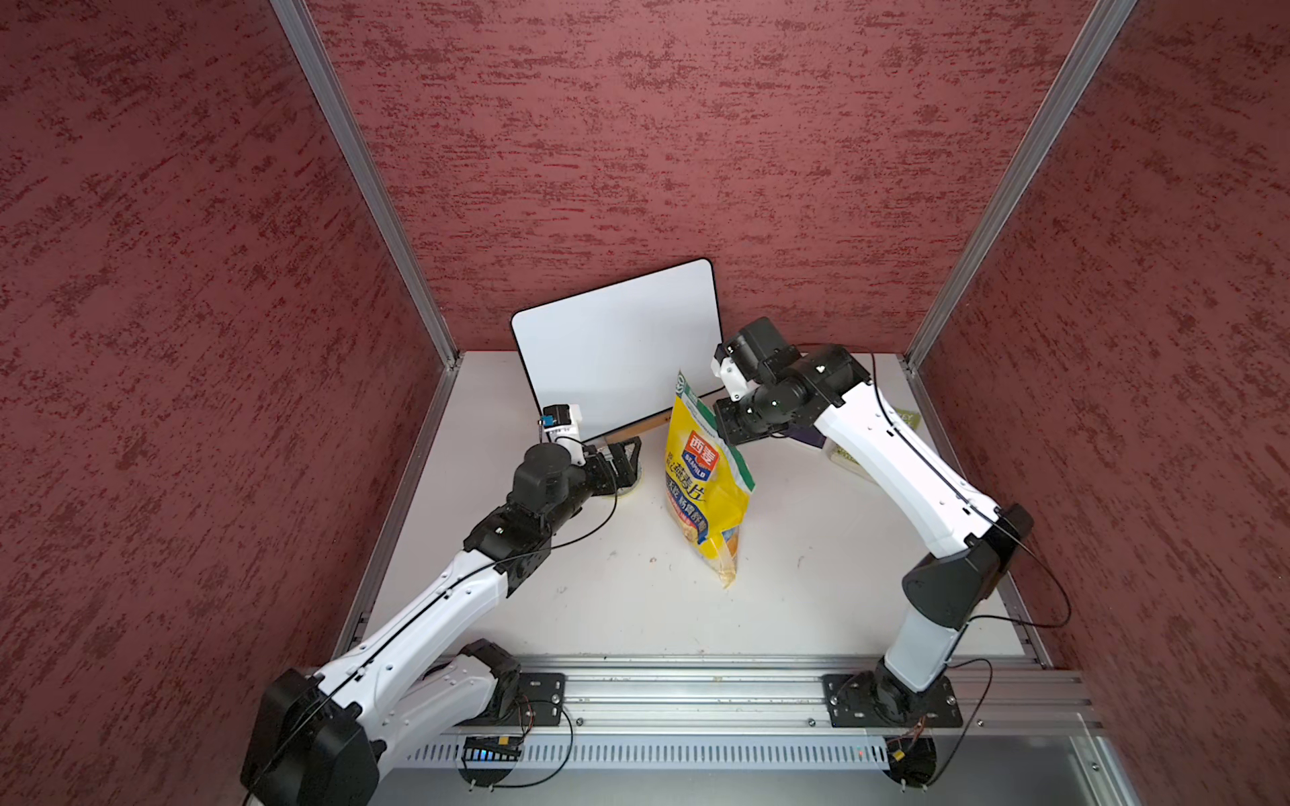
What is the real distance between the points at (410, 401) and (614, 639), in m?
0.682
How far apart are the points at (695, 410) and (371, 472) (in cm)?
64.4
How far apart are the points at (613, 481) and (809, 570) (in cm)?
44.2
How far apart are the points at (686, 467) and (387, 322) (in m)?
0.686
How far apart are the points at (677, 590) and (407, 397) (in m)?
0.715
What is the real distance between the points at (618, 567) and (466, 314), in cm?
70.7
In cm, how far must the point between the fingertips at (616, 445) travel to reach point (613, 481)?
10.4
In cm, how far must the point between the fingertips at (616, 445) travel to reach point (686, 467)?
14.0
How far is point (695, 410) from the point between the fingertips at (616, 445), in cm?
14.7
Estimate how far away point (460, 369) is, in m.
1.208
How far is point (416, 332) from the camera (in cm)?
112.2
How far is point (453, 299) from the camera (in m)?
1.146
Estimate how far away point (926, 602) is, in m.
0.503
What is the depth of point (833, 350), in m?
0.534
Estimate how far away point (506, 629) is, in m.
0.813
